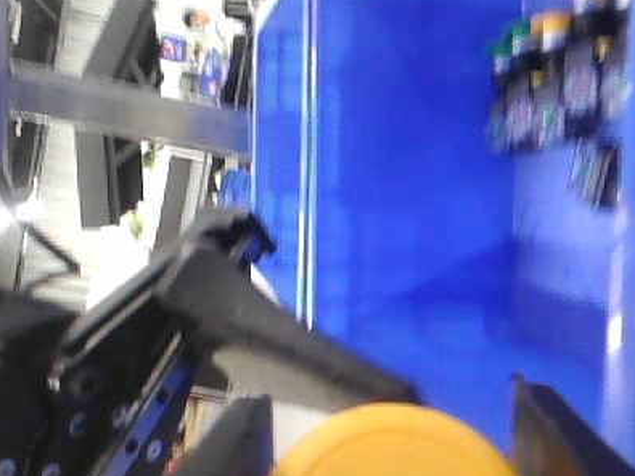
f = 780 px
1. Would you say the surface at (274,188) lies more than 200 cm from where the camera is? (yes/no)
No.
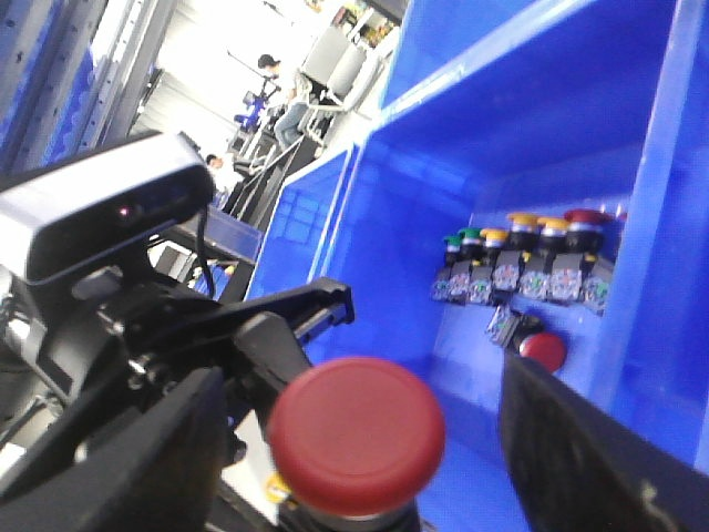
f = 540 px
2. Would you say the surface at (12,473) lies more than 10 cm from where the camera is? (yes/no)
Yes.
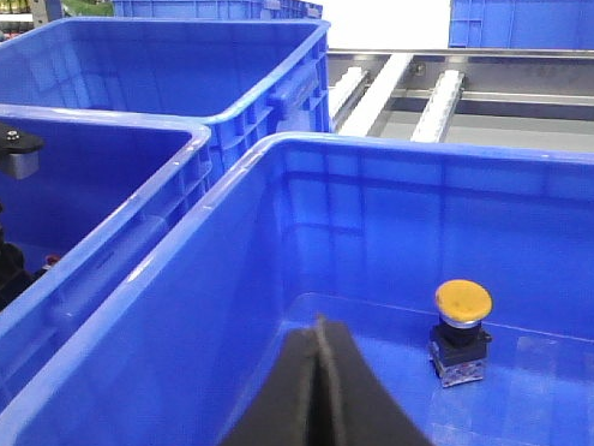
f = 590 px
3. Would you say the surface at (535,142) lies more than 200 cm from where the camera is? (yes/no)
No.
